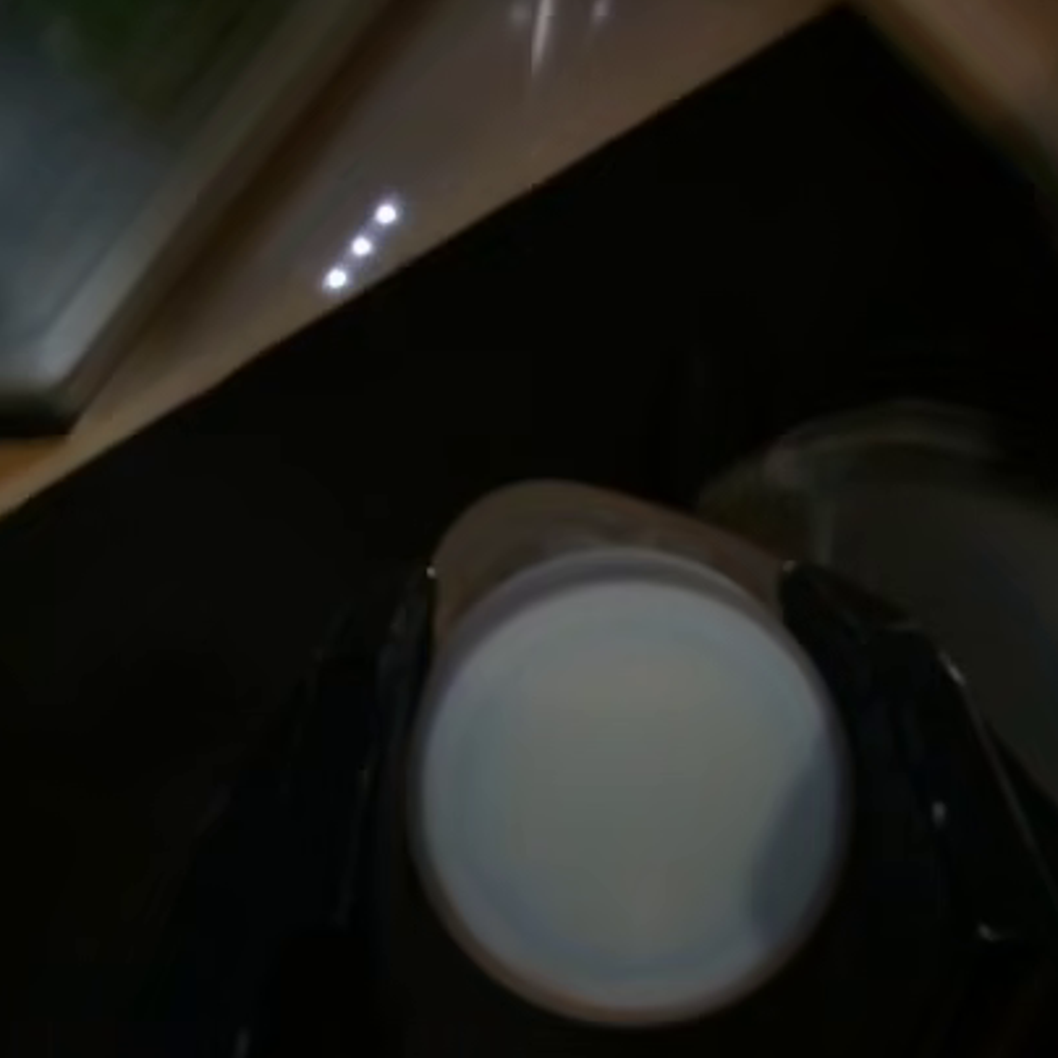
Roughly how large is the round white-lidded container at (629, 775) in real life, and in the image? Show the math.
Actual size ≈ 3.7 cm
Edge pixels: (629, 548), (629, 1022)
Size in the image = 1022 - 548 = 474 px
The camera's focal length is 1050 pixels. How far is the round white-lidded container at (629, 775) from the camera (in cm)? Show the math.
Depth = focal length · actual size / size in the image = 1050 · 3.7 / 474 = 8.2 cm
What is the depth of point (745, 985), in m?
0.080
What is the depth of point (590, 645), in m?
0.085
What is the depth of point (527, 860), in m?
0.081
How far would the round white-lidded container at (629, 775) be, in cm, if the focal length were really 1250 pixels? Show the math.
Depth = focal length · actual size / size in the image = 1250 · 3.7 / 474 = 9.8 cm
